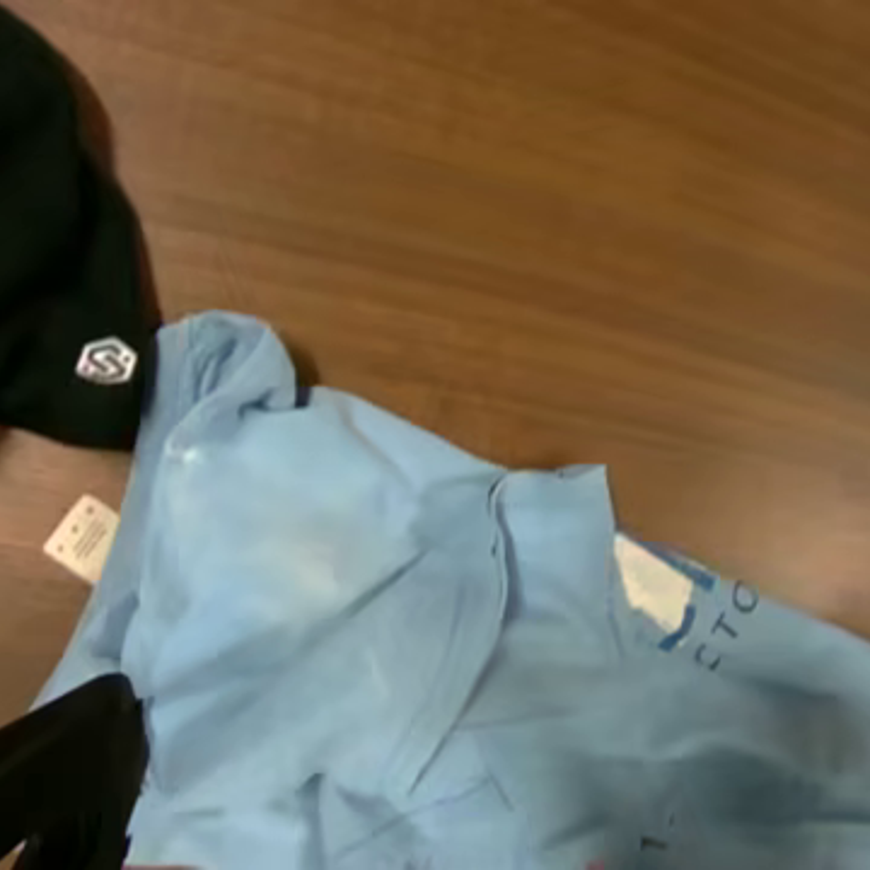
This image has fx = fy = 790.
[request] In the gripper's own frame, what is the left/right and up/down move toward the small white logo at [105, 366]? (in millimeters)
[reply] Left: 153 millimeters; down: 29 millimeters
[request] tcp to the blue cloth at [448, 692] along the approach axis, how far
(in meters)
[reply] Roughly 0.17 meters
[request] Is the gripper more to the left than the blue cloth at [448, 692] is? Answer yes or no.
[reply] No
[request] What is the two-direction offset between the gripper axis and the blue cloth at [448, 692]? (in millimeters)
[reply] Left: 33 millimeters; down: 165 millimeters
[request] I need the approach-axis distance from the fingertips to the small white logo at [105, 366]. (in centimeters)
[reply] Roughly 19 centimeters
